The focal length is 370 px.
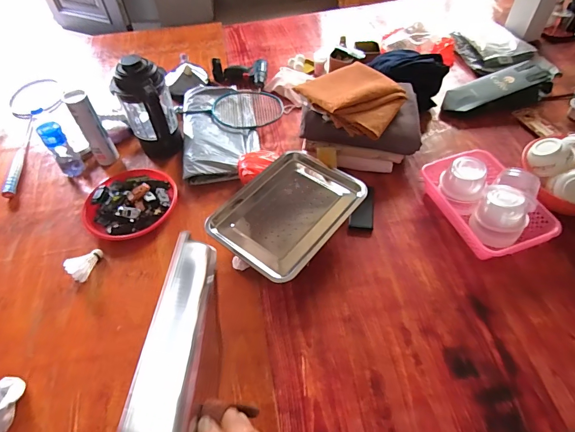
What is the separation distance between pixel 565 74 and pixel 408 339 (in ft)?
4.069

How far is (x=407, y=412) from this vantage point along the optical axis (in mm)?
696

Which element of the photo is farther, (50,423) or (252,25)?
(252,25)

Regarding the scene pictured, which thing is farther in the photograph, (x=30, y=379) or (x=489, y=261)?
(x=489, y=261)

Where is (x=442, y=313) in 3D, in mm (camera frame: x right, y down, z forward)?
(343, 216, 809)

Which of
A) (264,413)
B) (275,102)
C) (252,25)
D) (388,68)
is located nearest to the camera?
(264,413)

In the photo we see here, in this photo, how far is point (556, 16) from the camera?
147.7 centimetres

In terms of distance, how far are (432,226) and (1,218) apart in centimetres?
119.4

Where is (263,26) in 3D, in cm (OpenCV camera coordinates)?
(-11.0, -87.2, 168.6)

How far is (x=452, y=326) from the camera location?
79.0 centimetres

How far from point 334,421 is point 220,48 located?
4.874 ft

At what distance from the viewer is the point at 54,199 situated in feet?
3.528

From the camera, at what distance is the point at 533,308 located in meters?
0.796

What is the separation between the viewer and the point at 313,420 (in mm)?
696

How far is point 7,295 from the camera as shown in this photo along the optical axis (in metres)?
0.886

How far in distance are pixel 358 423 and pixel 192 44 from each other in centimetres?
157.7

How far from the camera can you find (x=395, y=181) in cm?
105.6

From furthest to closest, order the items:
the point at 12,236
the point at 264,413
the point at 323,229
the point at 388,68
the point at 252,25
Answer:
the point at 252,25 → the point at 388,68 → the point at 12,236 → the point at 323,229 → the point at 264,413

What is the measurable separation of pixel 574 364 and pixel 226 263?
758 mm

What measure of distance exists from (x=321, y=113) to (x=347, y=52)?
1.687ft

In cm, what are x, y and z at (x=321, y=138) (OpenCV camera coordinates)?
(9.6, -21.8, 103.1)

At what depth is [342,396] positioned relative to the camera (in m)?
0.720
